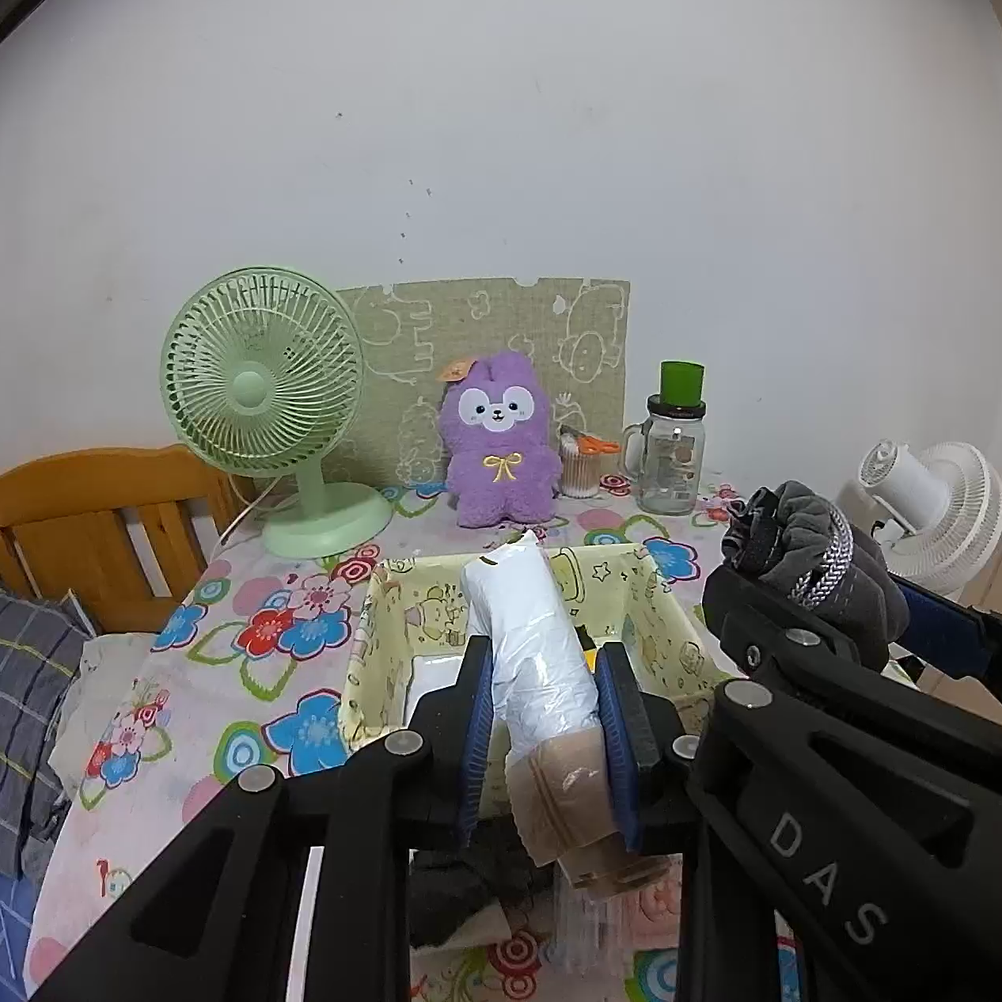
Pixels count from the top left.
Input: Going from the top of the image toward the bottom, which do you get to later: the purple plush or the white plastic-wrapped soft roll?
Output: The white plastic-wrapped soft roll
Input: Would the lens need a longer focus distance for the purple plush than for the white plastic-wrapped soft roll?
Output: Yes
